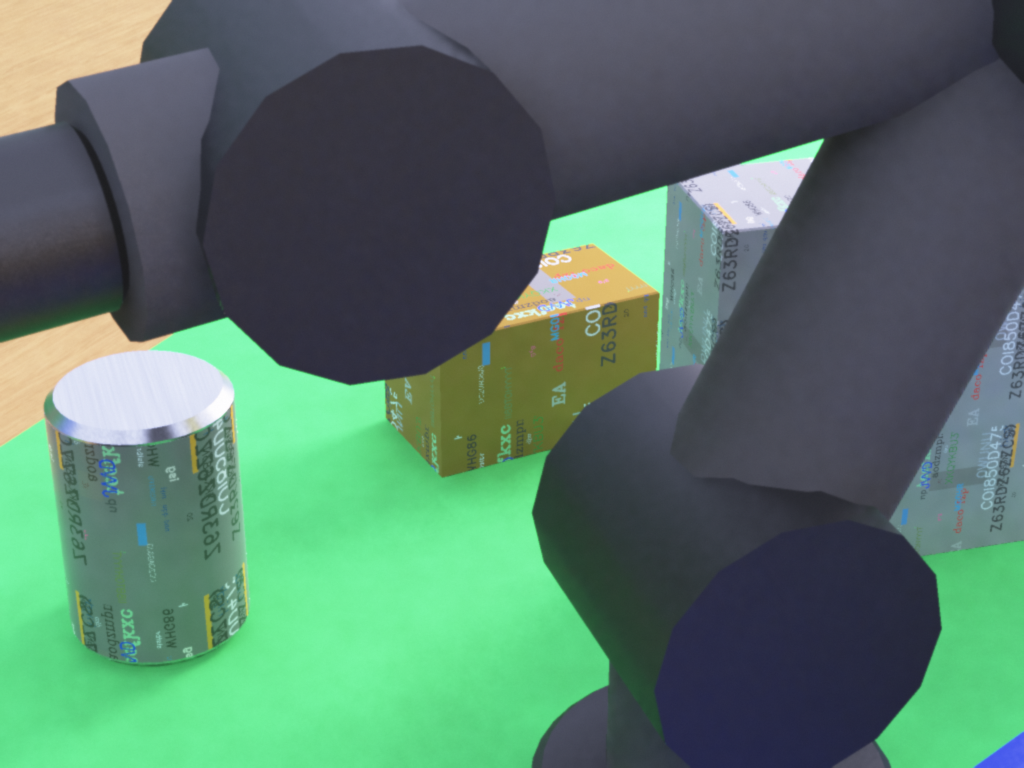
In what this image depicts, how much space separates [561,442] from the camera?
2.119 feet

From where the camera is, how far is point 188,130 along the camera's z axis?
19.84 inches

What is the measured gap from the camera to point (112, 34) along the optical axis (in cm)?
431.8

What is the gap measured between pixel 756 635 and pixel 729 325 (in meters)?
0.099

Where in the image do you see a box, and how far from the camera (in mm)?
(532, 366), 906 mm

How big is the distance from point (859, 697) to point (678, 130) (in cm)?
19.2

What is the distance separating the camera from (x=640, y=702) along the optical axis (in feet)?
1.953

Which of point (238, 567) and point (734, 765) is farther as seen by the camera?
point (238, 567)

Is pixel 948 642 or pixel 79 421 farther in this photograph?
pixel 948 642

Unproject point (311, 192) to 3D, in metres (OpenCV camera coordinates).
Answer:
(-0.052, -0.050, 0.501)

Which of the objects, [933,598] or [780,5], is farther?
[933,598]

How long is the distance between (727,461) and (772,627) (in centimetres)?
5.2

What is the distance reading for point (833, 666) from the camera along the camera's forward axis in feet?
1.939

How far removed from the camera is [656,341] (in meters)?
0.935

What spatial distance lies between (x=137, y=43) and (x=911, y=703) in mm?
3745

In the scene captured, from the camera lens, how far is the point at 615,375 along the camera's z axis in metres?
0.932

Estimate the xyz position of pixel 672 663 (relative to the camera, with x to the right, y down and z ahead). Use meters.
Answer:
(0.047, 0.083, 0.568)

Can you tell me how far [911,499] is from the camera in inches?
32.84
